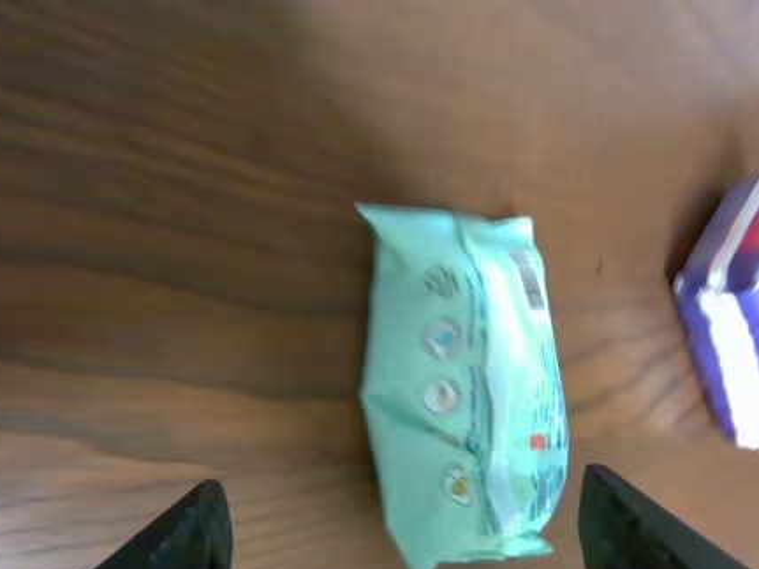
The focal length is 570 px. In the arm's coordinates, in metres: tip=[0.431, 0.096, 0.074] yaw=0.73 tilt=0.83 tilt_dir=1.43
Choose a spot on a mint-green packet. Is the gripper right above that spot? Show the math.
Mint-green packet: at (460, 386)
Spot straight below the gripper: (203, 454)
Gap right in the image: about 0.067 m
Gap up in the image: about 0.018 m
Image right, in the arm's axes = (cos(yaw), sin(yaw)) = (cos(0.73), sin(0.73)) = (0.745, 0.667)
Image up, in the arm's axes = (-sin(yaw), cos(yaw)) = (-0.667, 0.745)
Move = gap right * image right + gap up * image up = 0.067 * (0.745, 0.667) + 0.018 * (-0.667, 0.745) = (0.038, 0.058) m
Goal = tip + move = (0.431, 0.096) + (0.038, 0.058) = (0.469, 0.154) m
Distance to move = sqrt(0.038^2 + 0.058^2) = 0.069 m
Lined up (within 0.02 m)? 0.069 >= 0.02, so no
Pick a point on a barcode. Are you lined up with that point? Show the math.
Barcode: at (520, 256)
Spot straight below the gripper: (203, 454)
Gap right in the image: about 0.095 m
Gap up in the image: about 0.061 m
Image right, in the arm's axes = (cos(yaw), sin(yaw)) = (cos(0.73), sin(0.73)) = (0.745, 0.667)
Image up, in the arm's axes = (-sin(yaw), cos(yaw)) = (-0.667, 0.745)
Move = gap right * image right + gap up * image up = 0.095 * (0.745, 0.667) + 0.061 * (-0.667, 0.745) = (0.030, 0.109) m
Goal = tip + move = (0.431, 0.096) + (0.030, 0.109) = (0.461, 0.205) m
Distance to move = sqrt(0.030^2 + 0.109^2) = 0.113 m
Lined up (within 0.02 m)? 0.113 >= 0.02, so no
